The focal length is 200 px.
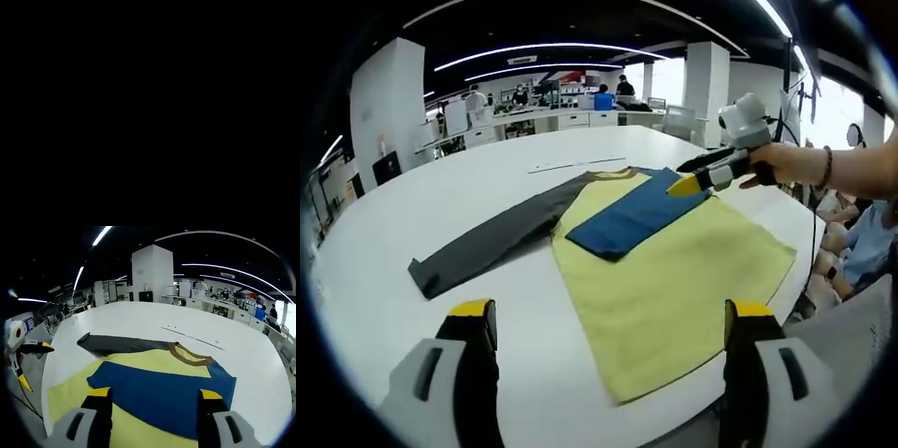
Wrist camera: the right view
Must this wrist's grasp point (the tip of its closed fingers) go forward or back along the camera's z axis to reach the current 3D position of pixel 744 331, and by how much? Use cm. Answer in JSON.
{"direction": "back", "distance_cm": 6.2}

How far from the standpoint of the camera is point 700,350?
0.15 metres

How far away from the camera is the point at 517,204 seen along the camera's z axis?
35.2 cm

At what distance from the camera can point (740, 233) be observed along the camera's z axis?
0.29 m

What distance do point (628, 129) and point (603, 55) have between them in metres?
6.61

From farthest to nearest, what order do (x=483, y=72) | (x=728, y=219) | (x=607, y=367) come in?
(x=483, y=72), (x=728, y=219), (x=607, y=367)

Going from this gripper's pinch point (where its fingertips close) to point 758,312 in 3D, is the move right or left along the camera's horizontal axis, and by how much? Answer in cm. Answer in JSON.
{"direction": "right", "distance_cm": 8.1}

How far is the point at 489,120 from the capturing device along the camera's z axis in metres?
1.78

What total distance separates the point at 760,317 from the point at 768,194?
569 mm

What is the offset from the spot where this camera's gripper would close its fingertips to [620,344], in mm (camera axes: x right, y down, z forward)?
(15, 67, 33)

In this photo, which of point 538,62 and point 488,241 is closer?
point 488,241

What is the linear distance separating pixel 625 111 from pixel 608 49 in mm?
4714

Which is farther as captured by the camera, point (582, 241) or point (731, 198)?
point (731, 198)

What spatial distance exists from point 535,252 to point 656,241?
171 mm

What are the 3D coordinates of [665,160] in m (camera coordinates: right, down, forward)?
(0.182, -0.183, 0.583)

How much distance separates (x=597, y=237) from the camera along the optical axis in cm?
27.9

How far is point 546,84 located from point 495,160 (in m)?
5.76

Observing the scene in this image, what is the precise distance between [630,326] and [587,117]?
247.8 centimetres

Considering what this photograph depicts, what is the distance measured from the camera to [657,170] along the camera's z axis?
1.642ft

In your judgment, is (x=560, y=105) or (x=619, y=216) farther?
(x=560, y=105)

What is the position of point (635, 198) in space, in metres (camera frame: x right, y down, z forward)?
(0.053, -0.040, 0.373)

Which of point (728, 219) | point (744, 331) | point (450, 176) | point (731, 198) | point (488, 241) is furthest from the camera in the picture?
point (450, 176)

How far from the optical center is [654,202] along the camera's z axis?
1.176ft

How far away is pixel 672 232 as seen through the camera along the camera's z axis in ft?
0.97

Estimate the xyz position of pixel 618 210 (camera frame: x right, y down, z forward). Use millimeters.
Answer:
(17, -15, 336)

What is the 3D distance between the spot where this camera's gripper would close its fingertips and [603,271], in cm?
10.9

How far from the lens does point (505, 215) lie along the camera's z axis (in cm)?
32.4
